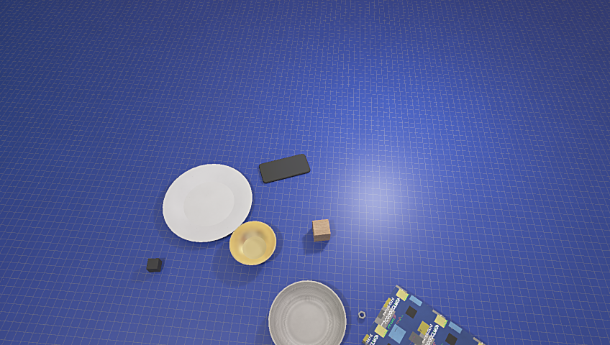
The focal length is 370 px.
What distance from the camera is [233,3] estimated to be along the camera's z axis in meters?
1.592

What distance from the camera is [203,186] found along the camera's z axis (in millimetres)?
1097

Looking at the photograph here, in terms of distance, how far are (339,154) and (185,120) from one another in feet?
1.710

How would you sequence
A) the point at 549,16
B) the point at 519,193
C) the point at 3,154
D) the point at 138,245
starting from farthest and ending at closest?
1. the point at 549,16
2. the point at 3,154
3. the point at 519,193
4. the point at 138,245

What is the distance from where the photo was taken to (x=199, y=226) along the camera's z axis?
3.365ft

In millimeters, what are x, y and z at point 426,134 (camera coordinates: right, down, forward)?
(392, -122, 1207)

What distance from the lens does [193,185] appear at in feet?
3.596

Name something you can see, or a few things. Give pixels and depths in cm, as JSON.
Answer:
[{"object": "bowl", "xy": [252, 243], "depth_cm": 100.1}, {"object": "phone", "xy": [284, 168], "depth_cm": 112.6}, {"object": "block", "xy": [321, 230], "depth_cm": 97.9}]

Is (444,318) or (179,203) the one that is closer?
(444,318)

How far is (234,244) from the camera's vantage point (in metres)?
0.979

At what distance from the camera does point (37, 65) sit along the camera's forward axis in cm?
138.3

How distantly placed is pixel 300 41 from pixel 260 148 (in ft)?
1.753

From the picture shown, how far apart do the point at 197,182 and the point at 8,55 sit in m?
0.984

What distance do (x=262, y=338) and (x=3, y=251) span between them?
732mm

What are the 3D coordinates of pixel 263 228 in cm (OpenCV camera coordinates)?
(-11.1, 15.1, 100.1)

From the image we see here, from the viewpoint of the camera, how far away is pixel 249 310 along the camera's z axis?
91.0cm

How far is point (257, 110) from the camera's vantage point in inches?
49.76

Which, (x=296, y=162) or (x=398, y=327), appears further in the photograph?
(x=296, y=162)
